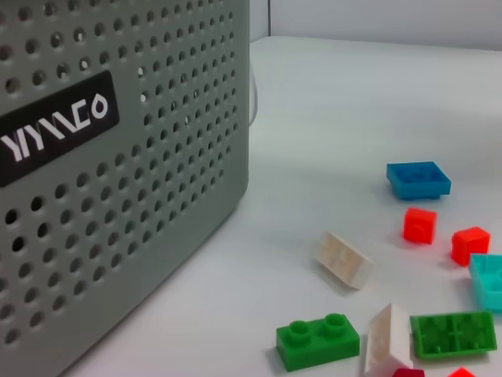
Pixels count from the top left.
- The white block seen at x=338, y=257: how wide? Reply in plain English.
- 0.016 m, roughly.
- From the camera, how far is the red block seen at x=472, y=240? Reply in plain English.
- About 0.288 m.
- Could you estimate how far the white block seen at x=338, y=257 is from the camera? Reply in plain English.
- Estimated at 0.285 m.
